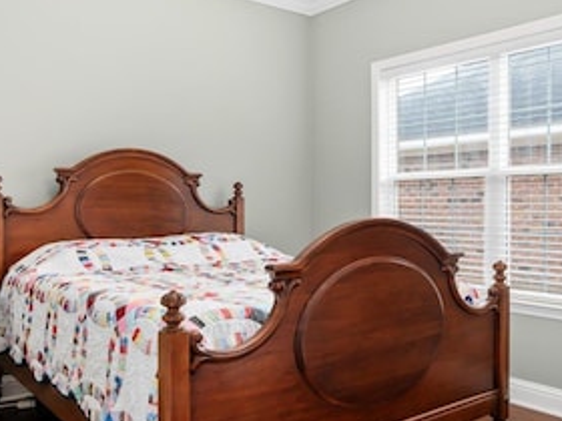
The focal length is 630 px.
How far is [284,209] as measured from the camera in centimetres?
467

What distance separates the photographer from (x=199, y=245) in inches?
144

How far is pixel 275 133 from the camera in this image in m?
4.65

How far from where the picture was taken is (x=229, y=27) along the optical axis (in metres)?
4.41

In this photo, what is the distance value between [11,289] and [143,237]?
2.79ft

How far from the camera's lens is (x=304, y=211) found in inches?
188

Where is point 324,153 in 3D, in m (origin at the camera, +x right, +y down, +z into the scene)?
(0.34, -0.44, 4.73)

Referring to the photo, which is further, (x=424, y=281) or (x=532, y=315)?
(x=532, y=315)

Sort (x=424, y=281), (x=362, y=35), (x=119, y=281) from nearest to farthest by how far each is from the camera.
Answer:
(x=424, y=281), (x=119, y=281), (x=362, y=35)

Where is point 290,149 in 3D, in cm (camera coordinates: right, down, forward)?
(8, -46, 472)

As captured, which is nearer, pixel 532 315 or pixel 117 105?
pixel 532 315

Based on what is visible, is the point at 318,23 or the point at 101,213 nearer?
the point at 101,213

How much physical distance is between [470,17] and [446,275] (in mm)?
1834

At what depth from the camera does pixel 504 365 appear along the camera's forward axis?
265cm

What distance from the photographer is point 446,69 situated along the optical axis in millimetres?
3792

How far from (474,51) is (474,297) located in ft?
5.39

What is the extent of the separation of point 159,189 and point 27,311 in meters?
1.22

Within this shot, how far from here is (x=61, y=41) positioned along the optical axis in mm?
3711

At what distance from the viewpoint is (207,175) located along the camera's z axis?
4324mm

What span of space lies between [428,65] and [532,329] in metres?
1.72

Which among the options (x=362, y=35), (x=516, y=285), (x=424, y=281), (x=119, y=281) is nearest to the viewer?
(x=424, y=281)

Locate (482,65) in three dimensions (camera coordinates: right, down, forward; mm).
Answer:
(1192, -857, 3559)

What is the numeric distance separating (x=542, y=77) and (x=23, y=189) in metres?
2.90
